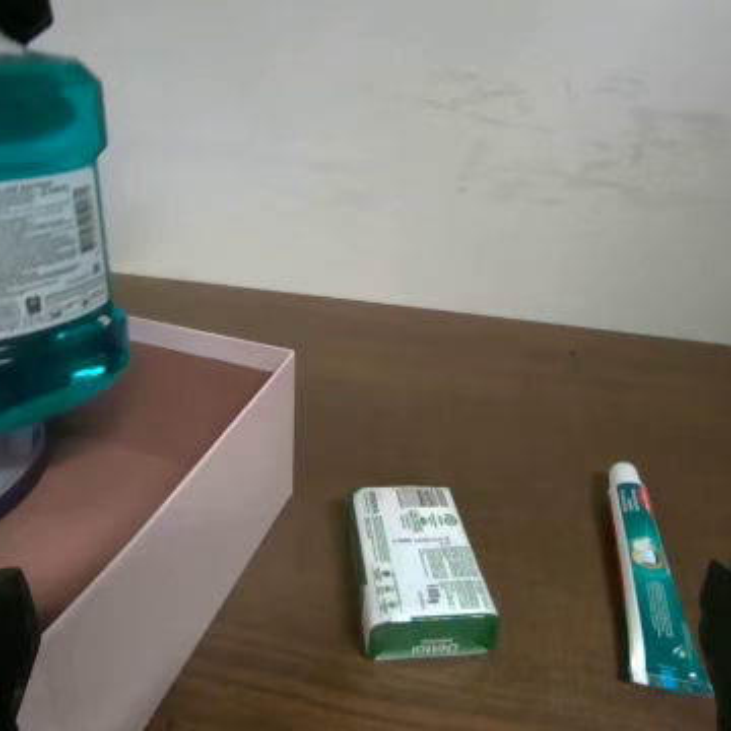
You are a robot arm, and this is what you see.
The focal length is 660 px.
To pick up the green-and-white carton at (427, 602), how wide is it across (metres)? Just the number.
0.053
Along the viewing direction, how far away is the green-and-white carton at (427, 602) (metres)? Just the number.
0.281
